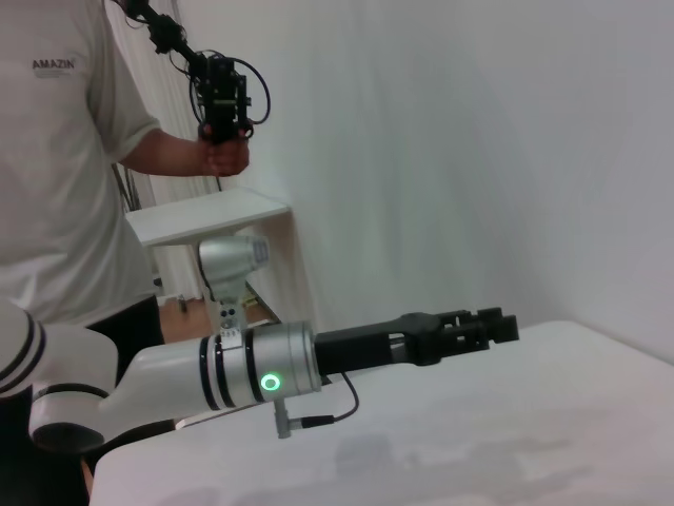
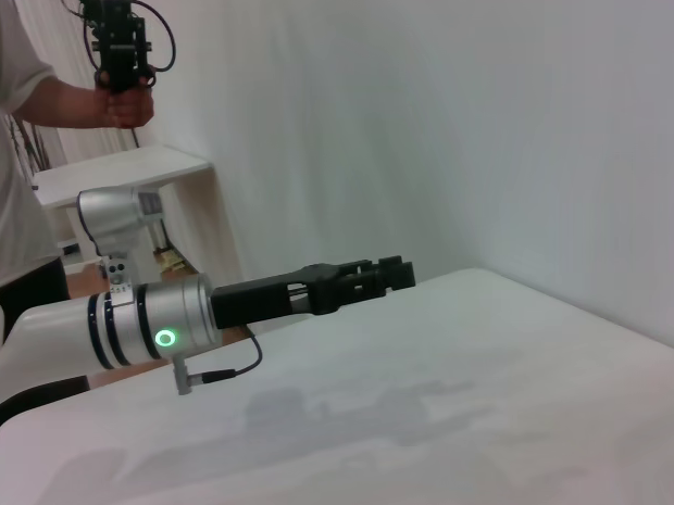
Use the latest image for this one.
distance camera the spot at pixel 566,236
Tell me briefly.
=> Maybe 688 millimetres.
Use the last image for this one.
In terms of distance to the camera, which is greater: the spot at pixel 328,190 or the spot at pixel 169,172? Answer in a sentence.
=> The farther one is the spot at pixel 169,172.
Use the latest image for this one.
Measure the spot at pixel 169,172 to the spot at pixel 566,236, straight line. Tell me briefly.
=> Best guess: 1537 millimetres.
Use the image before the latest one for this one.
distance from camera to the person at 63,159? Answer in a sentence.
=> That's 980 millimetres.
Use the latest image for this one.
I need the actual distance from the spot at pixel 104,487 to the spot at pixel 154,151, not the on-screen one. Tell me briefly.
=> Roughly 2099 millimetres.
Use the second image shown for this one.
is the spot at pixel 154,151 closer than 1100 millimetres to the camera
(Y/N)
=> N
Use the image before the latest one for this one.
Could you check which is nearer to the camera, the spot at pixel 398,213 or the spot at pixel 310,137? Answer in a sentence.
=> That would be the spot at pixel 398,213.
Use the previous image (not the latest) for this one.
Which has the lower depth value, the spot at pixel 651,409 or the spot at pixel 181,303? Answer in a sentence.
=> The spot at pixel 651,409 is closer.
